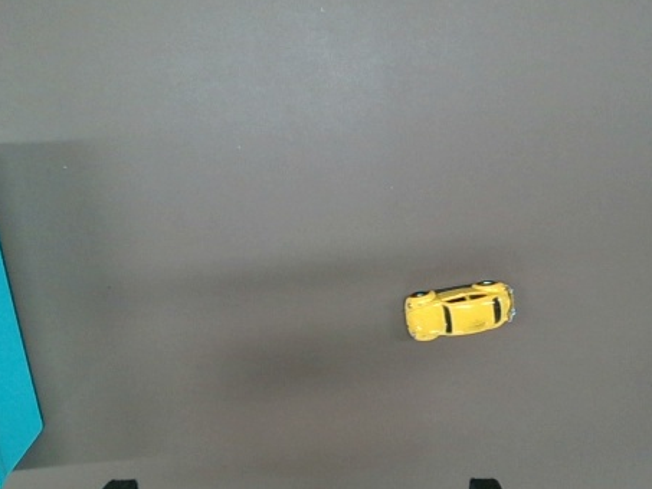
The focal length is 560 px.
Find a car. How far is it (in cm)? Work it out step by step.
Position in the image: (459, 309)
Edge pixels: (405, 320), (513, 302)
Apparent size = √((513 - 405)² + (320 - 302)²) = 109 px
Actual size ≈ 10.7 cm
Depth = focal length × actual size / apparent size = 560 × 10.7 / 109 = 55.0 cm
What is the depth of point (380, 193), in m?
0.543
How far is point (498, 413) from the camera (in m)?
0.603
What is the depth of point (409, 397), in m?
0.595
